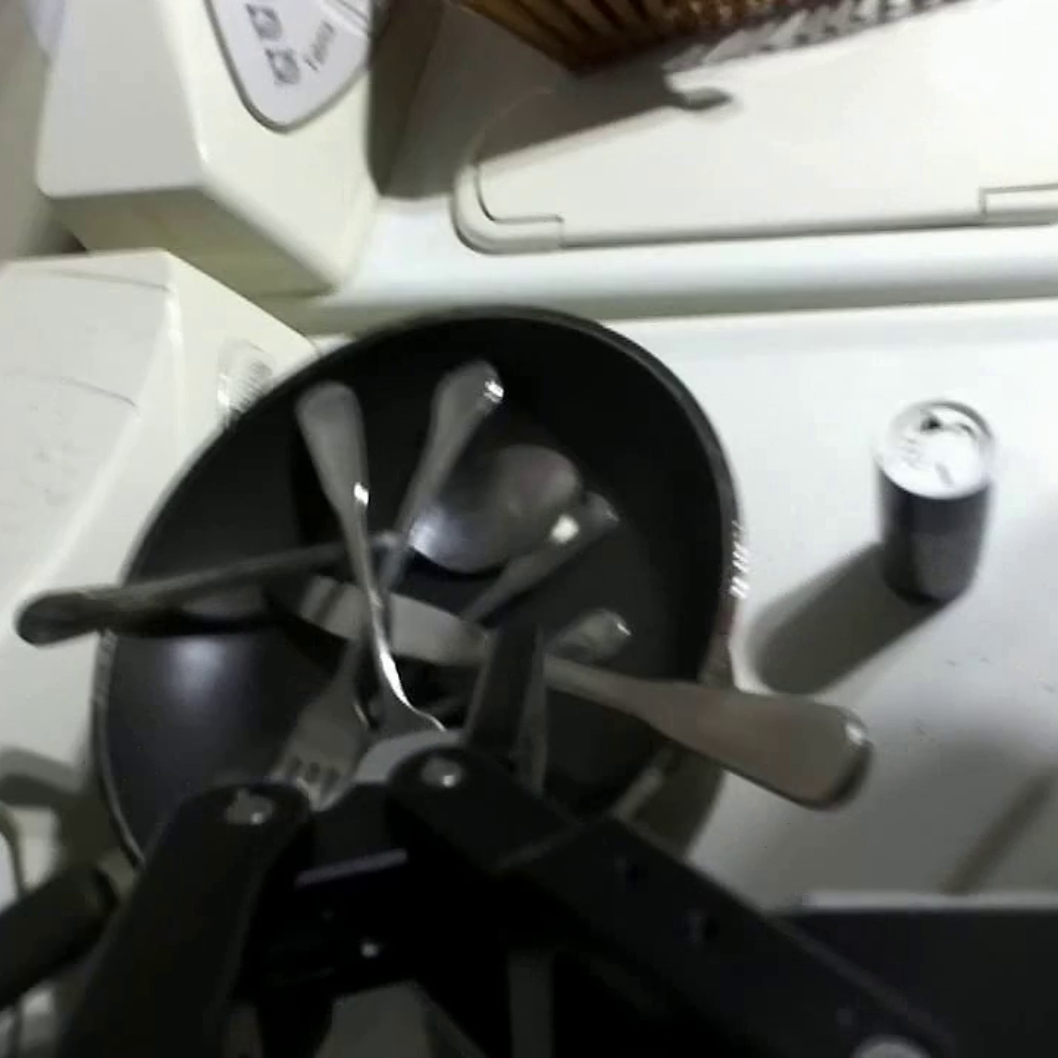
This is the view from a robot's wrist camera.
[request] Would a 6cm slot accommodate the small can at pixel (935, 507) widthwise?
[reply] Yes
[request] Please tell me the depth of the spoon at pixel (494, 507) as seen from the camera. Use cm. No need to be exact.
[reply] 34cm
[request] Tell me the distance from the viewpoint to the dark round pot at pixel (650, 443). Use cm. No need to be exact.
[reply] 33cm
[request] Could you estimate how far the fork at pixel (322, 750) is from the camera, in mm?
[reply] 325mm
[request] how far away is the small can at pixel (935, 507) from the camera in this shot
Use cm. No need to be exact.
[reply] 35cm
